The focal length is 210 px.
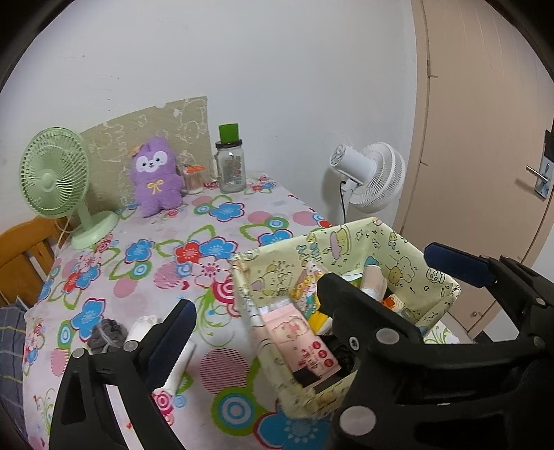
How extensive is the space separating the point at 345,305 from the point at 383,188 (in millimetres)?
678

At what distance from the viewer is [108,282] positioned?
11.56 inches

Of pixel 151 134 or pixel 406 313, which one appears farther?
pixel 151 134

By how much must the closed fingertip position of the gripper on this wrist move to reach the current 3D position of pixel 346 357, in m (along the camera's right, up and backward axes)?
(0.064, -0.075, -0.044)

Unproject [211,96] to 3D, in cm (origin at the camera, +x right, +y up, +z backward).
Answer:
(-20.2, 43.1, -50.4)

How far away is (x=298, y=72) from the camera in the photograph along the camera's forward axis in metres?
0.561

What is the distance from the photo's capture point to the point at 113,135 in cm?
42.0

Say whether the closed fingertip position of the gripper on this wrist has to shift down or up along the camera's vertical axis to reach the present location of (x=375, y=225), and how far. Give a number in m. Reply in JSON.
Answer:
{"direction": "up", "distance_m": 0.056}

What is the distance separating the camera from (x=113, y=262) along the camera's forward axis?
1.109ft

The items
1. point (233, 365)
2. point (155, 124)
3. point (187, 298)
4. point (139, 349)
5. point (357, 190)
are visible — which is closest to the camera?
point (139, 349)

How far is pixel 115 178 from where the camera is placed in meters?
0.488

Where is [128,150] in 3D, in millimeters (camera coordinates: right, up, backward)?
(-445, 271, -469)

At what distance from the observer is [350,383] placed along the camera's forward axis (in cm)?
10.5

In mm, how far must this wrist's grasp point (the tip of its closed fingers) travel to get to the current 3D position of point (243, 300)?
46

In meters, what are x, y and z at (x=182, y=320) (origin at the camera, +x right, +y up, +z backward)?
(-0.048, -0.039, -0.093)

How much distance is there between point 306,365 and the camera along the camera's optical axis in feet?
0.547

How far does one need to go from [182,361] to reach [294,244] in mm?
185

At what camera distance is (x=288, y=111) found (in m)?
0.636

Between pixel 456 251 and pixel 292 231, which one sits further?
pixel 292 231

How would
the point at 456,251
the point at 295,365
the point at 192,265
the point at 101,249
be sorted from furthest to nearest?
the point at 101,249 → the point at 192,265 → the point at 295,365 → the point at 456,251

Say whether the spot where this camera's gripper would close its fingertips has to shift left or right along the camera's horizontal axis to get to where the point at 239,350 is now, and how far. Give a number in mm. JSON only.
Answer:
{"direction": "left", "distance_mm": 45}

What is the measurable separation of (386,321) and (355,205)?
76.6 cm

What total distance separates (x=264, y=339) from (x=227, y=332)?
12.6 cm

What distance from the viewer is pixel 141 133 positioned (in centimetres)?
46.5

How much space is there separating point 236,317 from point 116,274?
26.0cm

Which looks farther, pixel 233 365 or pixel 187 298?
pixel 187 298

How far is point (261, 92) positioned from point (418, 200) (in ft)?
3.244
